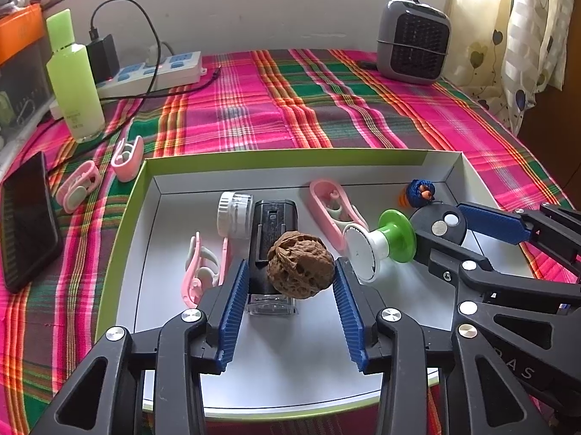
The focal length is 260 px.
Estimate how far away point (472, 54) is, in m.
0.47
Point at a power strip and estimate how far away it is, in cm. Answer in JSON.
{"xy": [178, 71], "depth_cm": 29.5}
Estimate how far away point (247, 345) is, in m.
0.12
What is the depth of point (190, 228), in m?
0.16
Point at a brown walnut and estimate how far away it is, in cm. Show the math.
Position in the image: (301, 267)
Opposite edges: (267, 263), (333, 267)
Span in the image = √((333 - 267)² + (267 - 263)²) = 66 px
Real span ≈ 2.7 cm
Depth = focal length × real span / span in the image = 260 × 2.7 / 66 = 10.6 cm
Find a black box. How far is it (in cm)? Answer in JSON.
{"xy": [273, 216], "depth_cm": 14.8}
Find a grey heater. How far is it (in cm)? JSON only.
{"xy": [413, 41], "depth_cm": 30.4}
